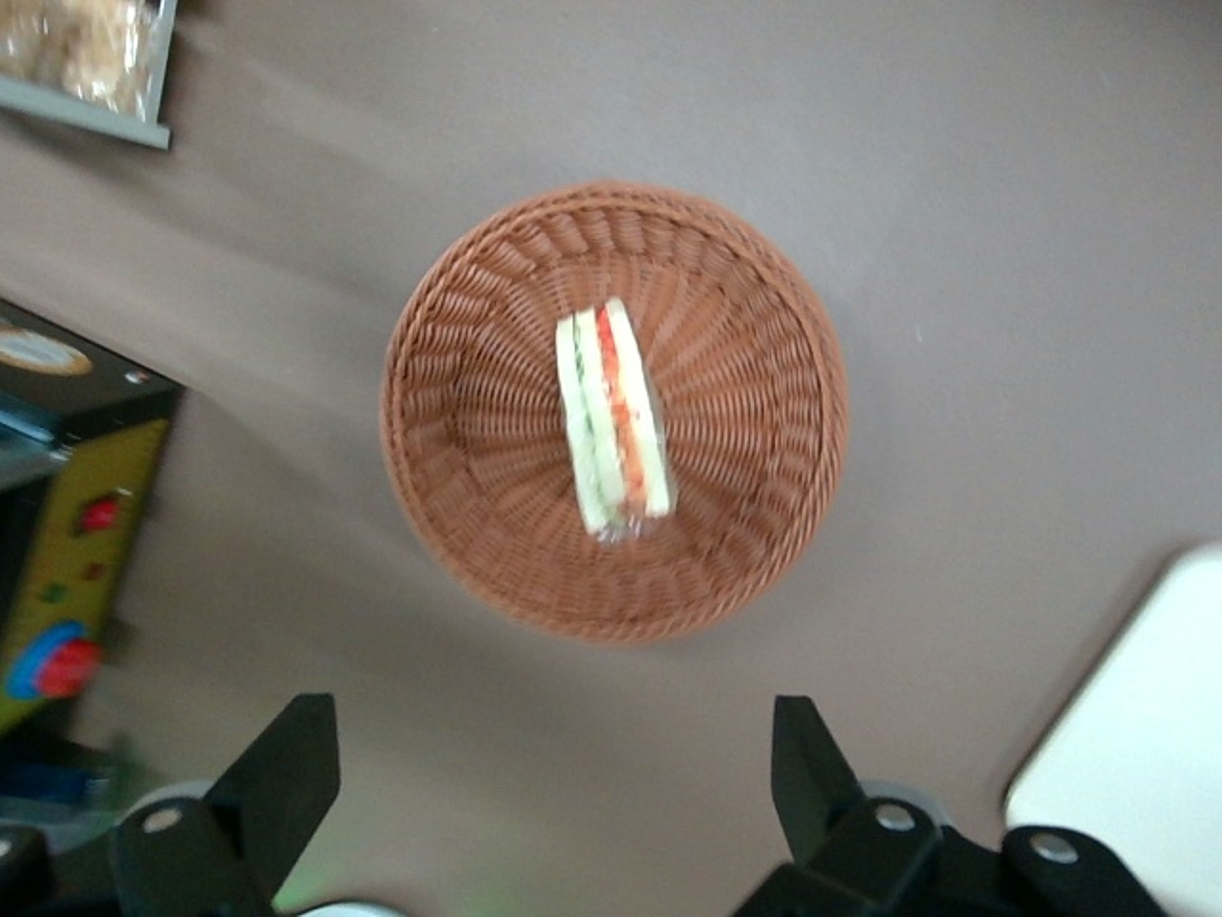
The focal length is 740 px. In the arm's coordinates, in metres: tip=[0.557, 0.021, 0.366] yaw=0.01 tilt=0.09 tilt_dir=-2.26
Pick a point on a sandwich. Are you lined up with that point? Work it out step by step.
Sandwich: at (615, 419)
Spot straight below the gripper: (617, 454)
Error right in the image ≈ -0.002 m
Error up in the image ≈ 0.017 m
Image right, in the arm's axes = (cos(yaw), sin(yaw)) = (cos(0.01), sin(0.01)) = (1.000, 0.010)
Image up, in the arm's axes = (-sin(yaw), cos(yaw)) = (-0.010, 1.000)
Move = error right × image right + error up × image up = -0.002 × (1.000, 0.010) + 0.017 × (-0.010, 1.000) = (-0.002, 0.017) m
New position = tip + move = (0.557, 0.021) + (-0.002, 0.017) = (0.555, 0.038) m
Length of the move = √((-0.002)² + 0.017²) = 0.017 m
Lined up (within 0.02 m)? 0.017 < 0.02, so yes
